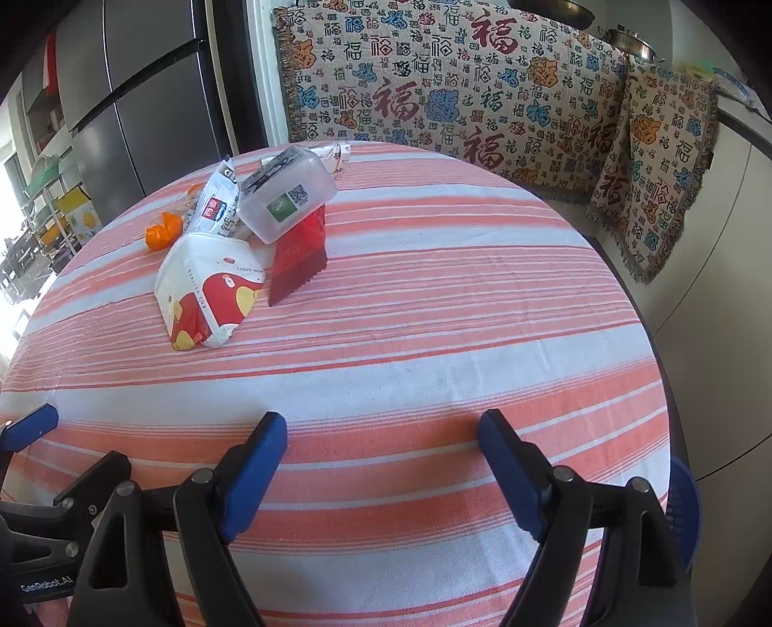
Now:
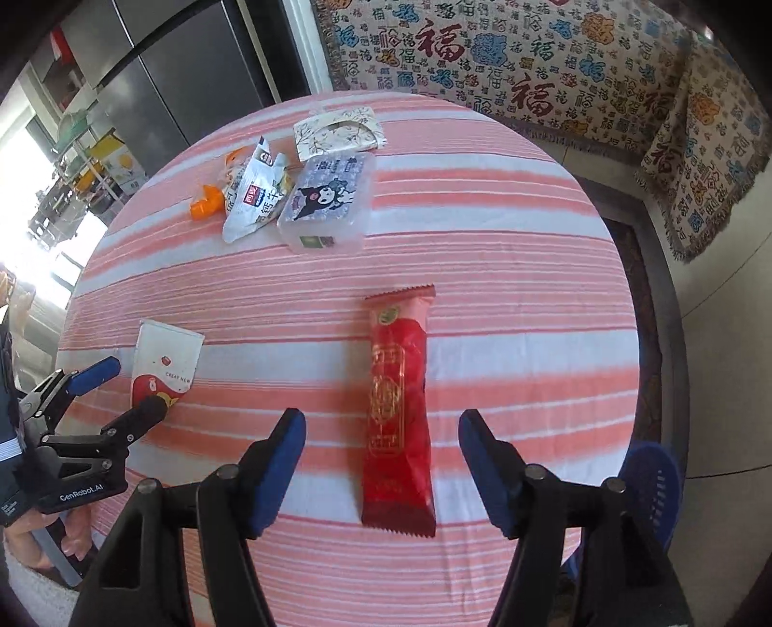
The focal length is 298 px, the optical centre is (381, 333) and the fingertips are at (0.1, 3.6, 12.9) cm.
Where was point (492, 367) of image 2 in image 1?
[513, 380]
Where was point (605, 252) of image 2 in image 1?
[594, 258]
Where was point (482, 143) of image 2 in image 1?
[450, 176]
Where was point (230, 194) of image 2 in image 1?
[189, 214]
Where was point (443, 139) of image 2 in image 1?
[411, 174]
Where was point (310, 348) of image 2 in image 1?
[288, 380]
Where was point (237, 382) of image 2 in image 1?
[197, 429]
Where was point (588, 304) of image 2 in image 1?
[593, 304]
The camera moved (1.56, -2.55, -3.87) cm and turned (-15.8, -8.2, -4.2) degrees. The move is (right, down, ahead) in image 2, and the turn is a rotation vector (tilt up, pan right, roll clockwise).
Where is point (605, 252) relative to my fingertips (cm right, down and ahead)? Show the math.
In image 1: (594, 258)
Lens distortion: large, but it has little effect on this depth
With the camera's turn undone = (594, 258) rotated by (15.8, 8.2, 4.2) degrees = (709, 166)
Shift in x = 709 - 605 = 104 px
Pixels from centre = 709 - 381 = 328 px
Depth = (focal length × move right - pixels from centre × move ahead) / shift = (298 × 1.56 - 328 × (-3.87)) / 104 = (464.88 - (-1269.36)) / 104 = 1734.24 / 104 = 16.7 cm
Right of the camera ≈ 16.5 cm
Down from the camera ≈ -6.0 cm
Offset = (right, down, depth) - fingertips = (16.5, -6.0, 16.7) - (0.1, 3.6, 12.9) = (16.4, -9.6, 3.8) cm
Is that point where the fingertips would close? no
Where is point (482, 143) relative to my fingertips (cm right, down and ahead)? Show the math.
In image 1: (450, 176)
Lens distortion: too large to triangulate
Depth ≈ 22.6 cm
Right of the camera ≈ 9.5 cm
Down from the camera ≈ -17.9 cm
Offset = (right, down, depth) - fingertips = (9.5, -17.9, 22.6) - (0.1, 3.6, 12.9) = (9.4, -21.5, 9.7) cm
Is that point where the fingertips would close? no
